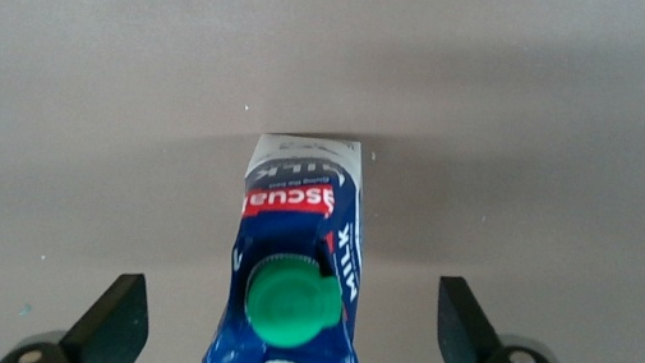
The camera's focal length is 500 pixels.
Is the green cap less than 0.8 cm from where the fingers end? Format: JSON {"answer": false}
